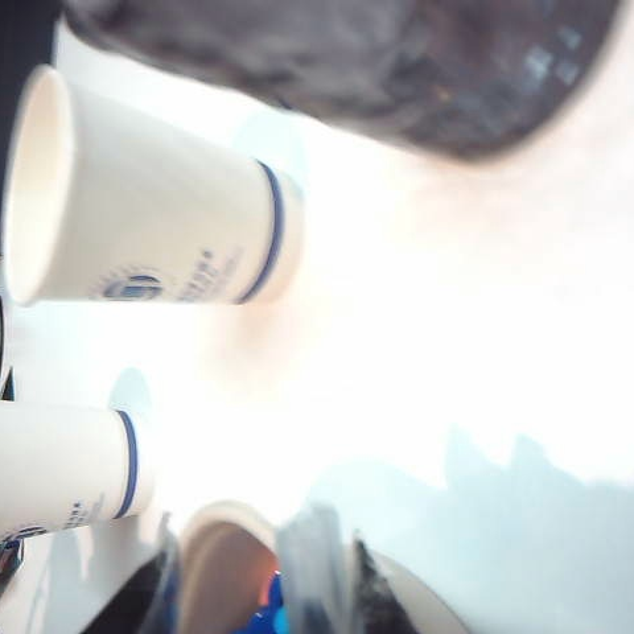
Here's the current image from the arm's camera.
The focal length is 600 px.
The left/right gap between the gripper fingers and the paper cup at [29, 469] measures 0.119m to the left.
The forward distance from the fingertips along the tool axis to the paper cup at [29, 469] is 0.123m.
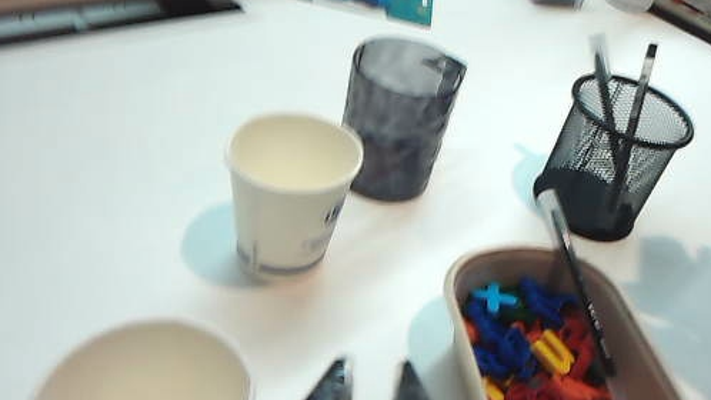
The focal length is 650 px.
The left/right gap between the gripper fingers and the paper cup at [294, 162] measures 0.079m to the left.
The forward distance from the fingertips along the tool axis to the paper cup at [294, 162] is 0.270m.
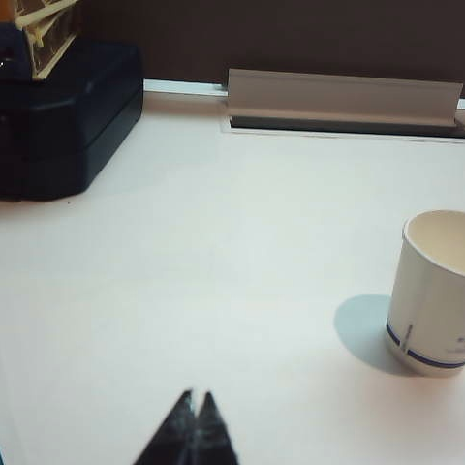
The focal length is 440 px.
The left/right gap between the gripper fingers and the paper cup at [440, 290] measures 0.116m to the right.
The forward distance from the fingertips along the tool axis to the paper cup at [440, 290] is 0.129m.
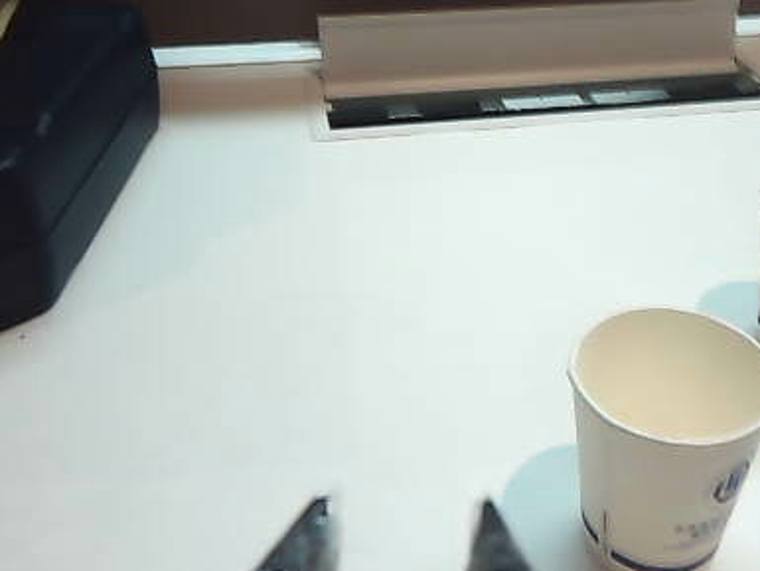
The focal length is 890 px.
The left/right gap between the gripper fingers and the paper cup at [678, 396] measures 0.083m to the right.
The forward distance from the fingertips along the tool axis to the paper cup at [678, 396] is 0.210m.
